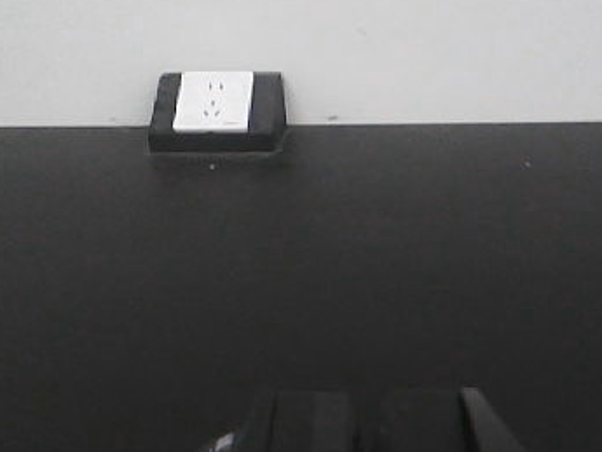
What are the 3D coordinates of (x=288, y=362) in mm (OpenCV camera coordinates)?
(-8, 95, 601)

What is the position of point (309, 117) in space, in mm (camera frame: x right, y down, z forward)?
(11, -127, 1012)

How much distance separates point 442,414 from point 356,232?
0.66 metres

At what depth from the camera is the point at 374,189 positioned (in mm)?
847

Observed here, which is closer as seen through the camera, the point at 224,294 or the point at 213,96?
the point at 224,294

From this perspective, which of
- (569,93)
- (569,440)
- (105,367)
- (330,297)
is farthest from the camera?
(569,93)

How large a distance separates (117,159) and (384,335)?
45.3cm

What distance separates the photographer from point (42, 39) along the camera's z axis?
1.01m

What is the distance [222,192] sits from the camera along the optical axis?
863 mm

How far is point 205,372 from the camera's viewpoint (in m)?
0.60

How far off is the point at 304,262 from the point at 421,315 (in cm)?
12.5

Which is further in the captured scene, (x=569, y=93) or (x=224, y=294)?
(x=569, y=93)

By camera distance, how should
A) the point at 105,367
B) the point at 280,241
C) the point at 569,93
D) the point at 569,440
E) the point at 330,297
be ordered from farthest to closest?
the point at 569,93
the point at 280,241
the point at 330,297
the point at 105,367
the point at 569,440

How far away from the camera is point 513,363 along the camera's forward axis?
579mm

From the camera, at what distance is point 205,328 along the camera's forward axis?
64.6 cm

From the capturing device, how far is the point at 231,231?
785 millimetres

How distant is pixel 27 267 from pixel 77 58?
0.35m

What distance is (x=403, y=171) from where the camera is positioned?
876 mm

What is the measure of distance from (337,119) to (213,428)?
53.7 cm

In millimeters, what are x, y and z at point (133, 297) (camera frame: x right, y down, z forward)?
(-132, 57, 695)

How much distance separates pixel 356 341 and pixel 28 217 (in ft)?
1.26

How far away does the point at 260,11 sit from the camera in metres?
0.96

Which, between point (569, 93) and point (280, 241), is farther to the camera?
point (569, 93)
